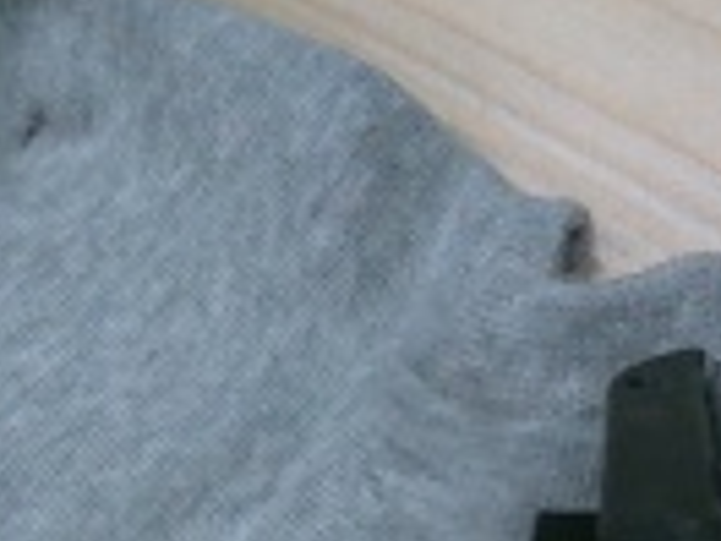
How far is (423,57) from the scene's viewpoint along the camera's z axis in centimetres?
17.0

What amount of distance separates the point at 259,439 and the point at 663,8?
8.2cm

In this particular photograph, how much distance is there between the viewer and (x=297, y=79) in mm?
160

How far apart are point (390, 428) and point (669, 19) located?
7.4 cm

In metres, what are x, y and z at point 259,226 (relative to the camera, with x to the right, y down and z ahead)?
(-0.011, -0.005, 0.151)

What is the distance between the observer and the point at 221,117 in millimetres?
165

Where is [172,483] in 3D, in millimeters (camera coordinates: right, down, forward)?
(-18, 22, 128)

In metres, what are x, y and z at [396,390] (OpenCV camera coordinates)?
(0.004, 0.013, 0.126)

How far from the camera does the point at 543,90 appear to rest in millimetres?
160

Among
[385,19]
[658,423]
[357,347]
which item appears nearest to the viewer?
[658,423]

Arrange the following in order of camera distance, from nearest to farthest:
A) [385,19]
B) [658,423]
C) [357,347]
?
1. [658,423]
2. [357,347]
3. [385,19]

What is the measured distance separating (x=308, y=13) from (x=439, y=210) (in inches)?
1.95

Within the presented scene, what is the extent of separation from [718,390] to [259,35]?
9.6 cm

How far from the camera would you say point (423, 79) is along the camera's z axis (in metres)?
0.17

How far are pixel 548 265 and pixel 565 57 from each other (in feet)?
0.14

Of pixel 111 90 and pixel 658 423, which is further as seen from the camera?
pixel 111 90

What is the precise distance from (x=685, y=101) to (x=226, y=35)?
0.206 feet

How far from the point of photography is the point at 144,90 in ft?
0.57

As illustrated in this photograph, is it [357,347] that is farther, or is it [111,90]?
[111,90]

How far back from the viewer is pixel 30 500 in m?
0.13

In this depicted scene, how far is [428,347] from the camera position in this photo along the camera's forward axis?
0.418 ft

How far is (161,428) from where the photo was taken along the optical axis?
134 millimetres

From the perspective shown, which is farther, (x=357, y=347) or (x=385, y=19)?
(x=385, y=19)
